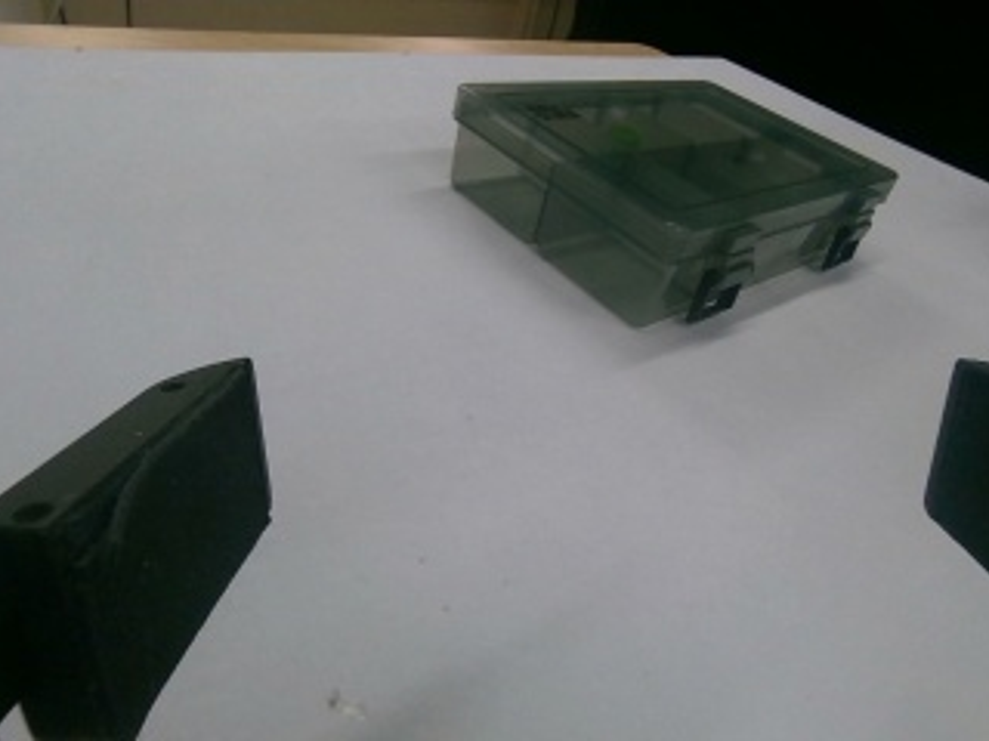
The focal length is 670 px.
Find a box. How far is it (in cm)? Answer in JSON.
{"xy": [573, 168], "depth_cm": 26.2}
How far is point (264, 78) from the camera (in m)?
0.375
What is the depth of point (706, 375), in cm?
25.2
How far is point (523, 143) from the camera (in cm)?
27.5
